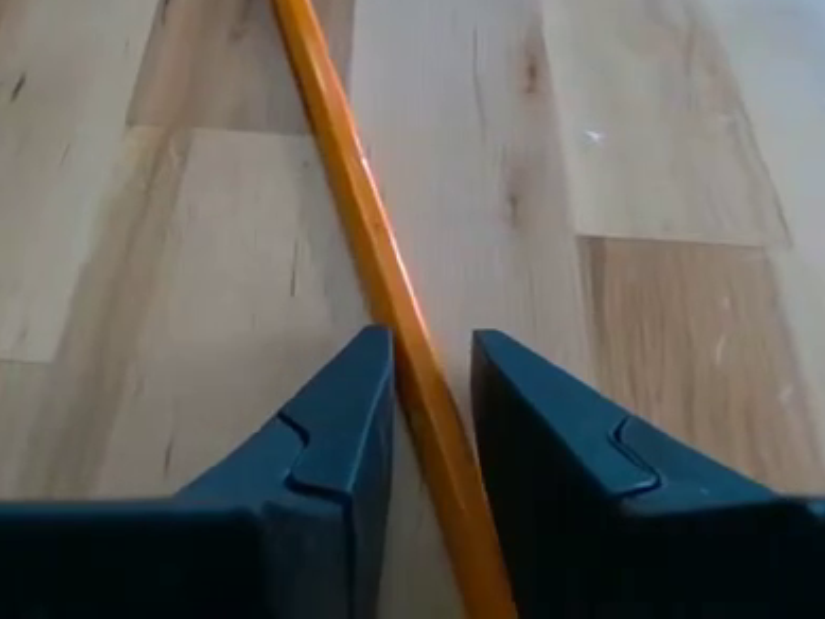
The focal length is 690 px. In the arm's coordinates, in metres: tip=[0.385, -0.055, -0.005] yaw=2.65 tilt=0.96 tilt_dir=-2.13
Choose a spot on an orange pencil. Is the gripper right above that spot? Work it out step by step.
Orange pencil: at (361, 219)
Going straight down, the gripper lands at: (442, 354)
Gap right in the image ≈ -0.013 m
Gap up in the image ≈ 0.024 m
Image right, in the arm's axes = (cos(yaw), sin(yaw)) = (cos(2.65), sin(2.65)) = (-0.882, 0.472)
Image up, in the arm's axes = (-sin(yaw), cos(yaw)) = (-0.472, -0.882)
Move = gap right × image right + gap up × image up = -0.013 × (-0.882, 0.472) + 0.024 × (-0.472, -0.882) = (0.000, -0.027) m
Target = tip + move = (0.385, -0.055) + (0.000, -0.027) = (0.385, -0.082) m
Length of the move = √(0.000² + (-0.027)²) = 0.027 m
Lined up (within 0.02 m)? 0.027 ≥ 0.02, so no
